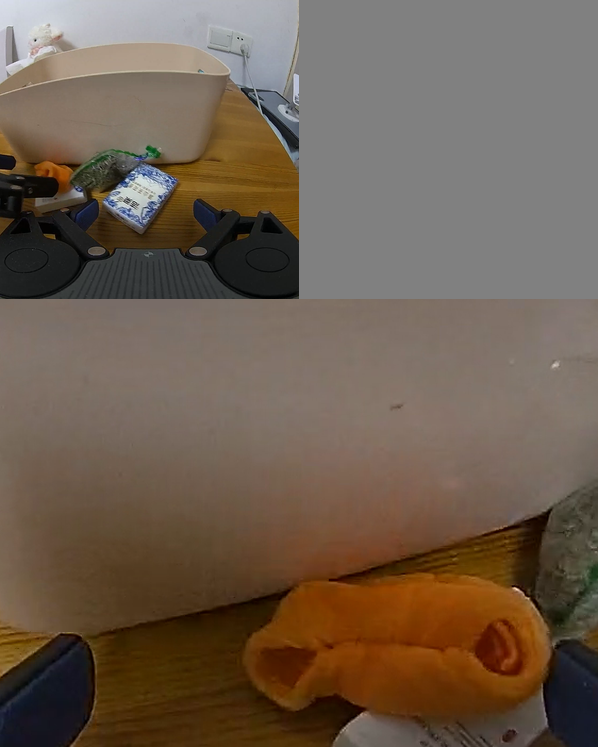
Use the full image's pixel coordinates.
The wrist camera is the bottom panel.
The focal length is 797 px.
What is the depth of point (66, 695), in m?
0.13
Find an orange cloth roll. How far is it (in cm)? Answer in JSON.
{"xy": [401, 643], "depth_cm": 16.3}
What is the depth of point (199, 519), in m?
0.15
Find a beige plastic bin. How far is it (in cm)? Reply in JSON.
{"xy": [278, 361], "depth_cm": 12.0}
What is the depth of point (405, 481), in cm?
16.4
